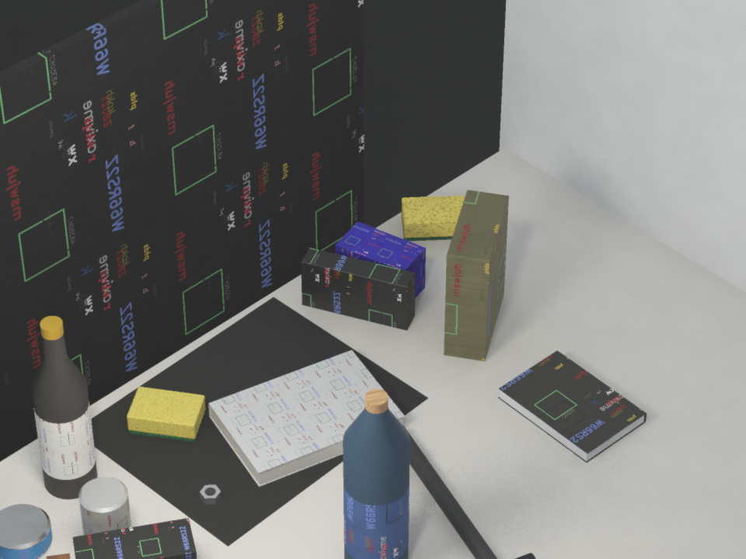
Measured from the camera, the bottle at column 62, row 417 is 3.11 m away.
Measured from the camera, the book at column 572, row 406 is 3.33 m away.
Measured from the camera, the sponge at column 430, row 217 is 3.63 m away.
Measured from the camera, point column 271, row 399 is 3.33 m away.
Measured from the camera, point column 33, row 491 is 3.23 m away.
Measured from the camera, point column 411, row 314 is 3.48 m away.
